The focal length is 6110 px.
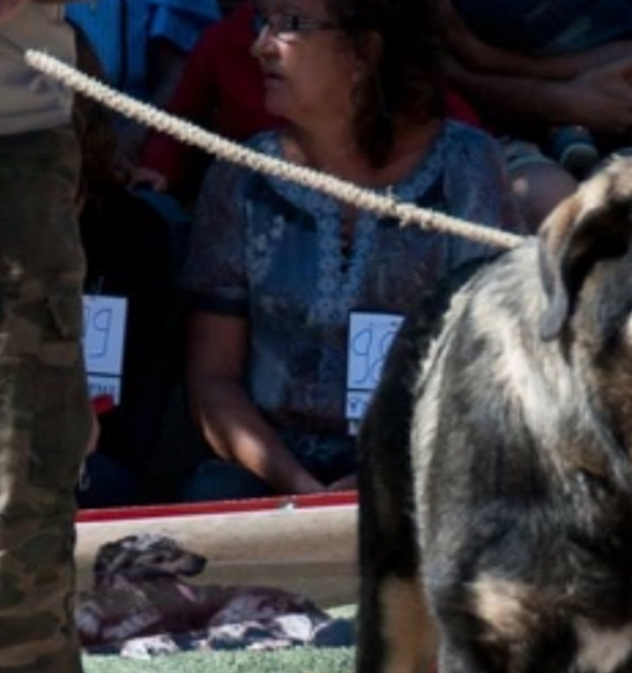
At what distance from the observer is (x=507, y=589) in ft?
30.2

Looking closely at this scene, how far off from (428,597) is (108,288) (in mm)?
5613

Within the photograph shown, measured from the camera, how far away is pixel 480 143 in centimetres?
1462

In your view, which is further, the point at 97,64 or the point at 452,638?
the point at 97,64

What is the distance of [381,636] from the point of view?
10071 millimetres

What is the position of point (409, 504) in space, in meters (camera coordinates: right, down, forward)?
(0.15, 0.27, 9.93)

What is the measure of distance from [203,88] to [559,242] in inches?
264

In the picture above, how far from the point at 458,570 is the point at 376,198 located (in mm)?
1535

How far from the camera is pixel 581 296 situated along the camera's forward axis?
9.12m

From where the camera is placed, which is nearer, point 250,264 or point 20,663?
point 20,663

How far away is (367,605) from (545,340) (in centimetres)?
111

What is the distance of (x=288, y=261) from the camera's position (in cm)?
1443

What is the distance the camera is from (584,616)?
919 centimetres

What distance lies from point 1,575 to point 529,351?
2.98 ft

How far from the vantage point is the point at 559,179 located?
15052 mm

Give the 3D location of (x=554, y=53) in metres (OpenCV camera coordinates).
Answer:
(0.62, -0.74, 16.04)

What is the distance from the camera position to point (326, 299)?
14.3 m

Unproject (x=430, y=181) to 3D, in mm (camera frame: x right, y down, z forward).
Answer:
(272, -365, 14452)

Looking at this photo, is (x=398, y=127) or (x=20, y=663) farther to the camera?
(x=398, y=127)

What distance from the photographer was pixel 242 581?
13635mm

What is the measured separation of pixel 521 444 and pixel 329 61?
210 inches
